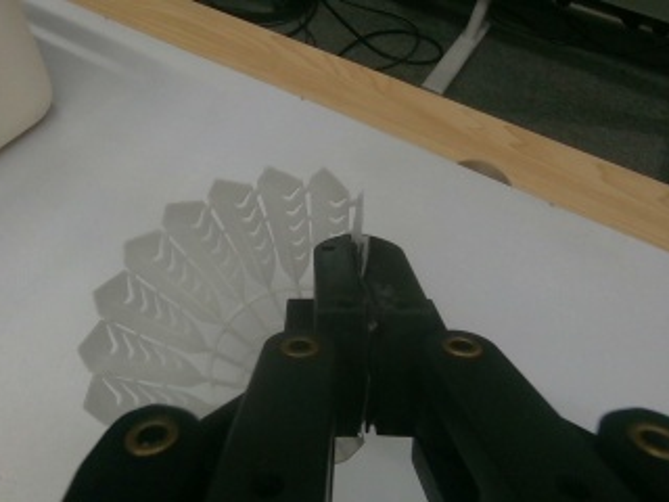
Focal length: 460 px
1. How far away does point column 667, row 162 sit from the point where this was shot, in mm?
1372 millimetres or so.
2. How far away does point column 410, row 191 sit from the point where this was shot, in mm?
320 millimetres or so.
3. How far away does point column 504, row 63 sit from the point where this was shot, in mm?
1557 millimetres or so.
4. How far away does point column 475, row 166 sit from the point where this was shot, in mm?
372 millimetres or so.
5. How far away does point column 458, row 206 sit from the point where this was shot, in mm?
318 millimetres or so.
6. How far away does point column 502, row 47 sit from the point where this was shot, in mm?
1611 millimetres or so.
